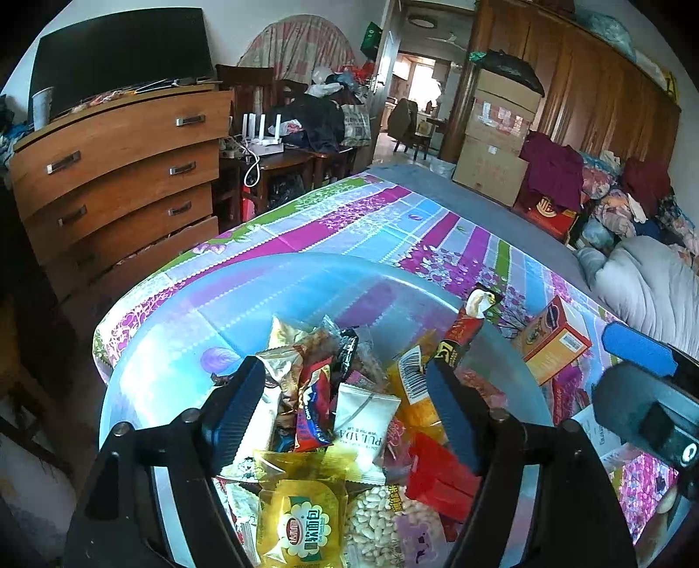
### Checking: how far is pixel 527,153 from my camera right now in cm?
125.6

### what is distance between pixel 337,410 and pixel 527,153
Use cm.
183.4

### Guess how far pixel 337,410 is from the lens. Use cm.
19.4

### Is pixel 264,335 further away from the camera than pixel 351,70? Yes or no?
no

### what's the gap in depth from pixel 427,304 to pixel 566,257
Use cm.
61.4

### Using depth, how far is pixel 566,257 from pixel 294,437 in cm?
127.1

